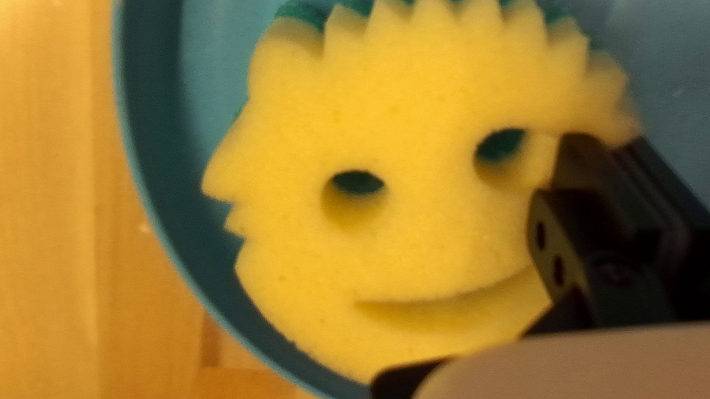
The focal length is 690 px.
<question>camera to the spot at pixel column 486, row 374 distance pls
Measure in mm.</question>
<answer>76</answer>
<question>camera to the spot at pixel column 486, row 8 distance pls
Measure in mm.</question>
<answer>140</answer>
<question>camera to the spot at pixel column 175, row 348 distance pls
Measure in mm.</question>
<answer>232</answer>
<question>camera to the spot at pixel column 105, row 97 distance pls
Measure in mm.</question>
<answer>185</answer>
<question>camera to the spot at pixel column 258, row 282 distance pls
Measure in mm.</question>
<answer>167</answer>
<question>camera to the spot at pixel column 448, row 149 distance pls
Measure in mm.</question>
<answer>152</answer>
